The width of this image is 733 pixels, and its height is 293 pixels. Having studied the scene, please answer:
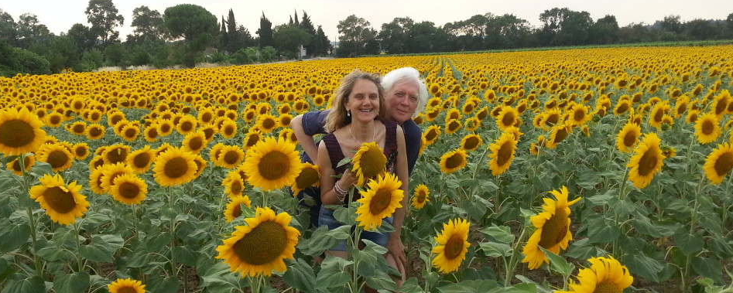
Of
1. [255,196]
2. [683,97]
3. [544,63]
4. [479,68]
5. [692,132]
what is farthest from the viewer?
[544,63]

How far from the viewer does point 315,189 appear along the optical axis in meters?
3.52

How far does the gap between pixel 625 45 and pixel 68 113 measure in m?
66.3

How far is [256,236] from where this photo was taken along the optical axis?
1758 millimetres

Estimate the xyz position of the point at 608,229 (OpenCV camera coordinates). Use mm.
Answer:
(1393, 476, 2678)

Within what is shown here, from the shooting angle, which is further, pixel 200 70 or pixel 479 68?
pixel 200 70

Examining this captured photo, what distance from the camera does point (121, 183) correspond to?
10.1ft

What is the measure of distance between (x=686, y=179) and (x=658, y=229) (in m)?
0.90

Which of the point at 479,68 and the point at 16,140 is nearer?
the point at 16,140

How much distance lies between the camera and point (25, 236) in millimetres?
2672

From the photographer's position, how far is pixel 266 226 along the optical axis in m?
1.78

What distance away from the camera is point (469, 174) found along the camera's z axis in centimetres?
445

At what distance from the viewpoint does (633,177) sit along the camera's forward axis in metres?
2.55

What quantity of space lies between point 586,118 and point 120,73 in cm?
2276

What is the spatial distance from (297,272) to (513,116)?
3508mm

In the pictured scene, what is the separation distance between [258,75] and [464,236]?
57.6 feet

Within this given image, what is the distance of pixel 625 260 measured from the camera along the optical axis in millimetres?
2583

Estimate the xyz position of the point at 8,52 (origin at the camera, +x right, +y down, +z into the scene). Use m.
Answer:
(-19.83, -5.23, 26.57)

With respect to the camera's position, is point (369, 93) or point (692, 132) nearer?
point (369, 93)

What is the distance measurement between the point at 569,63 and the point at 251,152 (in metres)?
21.7

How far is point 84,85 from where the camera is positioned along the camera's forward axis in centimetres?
1374

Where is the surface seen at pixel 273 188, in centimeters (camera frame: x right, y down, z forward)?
(-49, 22, 248)

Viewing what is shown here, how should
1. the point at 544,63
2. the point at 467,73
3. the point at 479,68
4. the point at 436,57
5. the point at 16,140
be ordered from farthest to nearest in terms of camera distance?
the point at 436,57 → the point at 544,63 → the point at 479,68 → the point at 467,73 → the point at 16,140
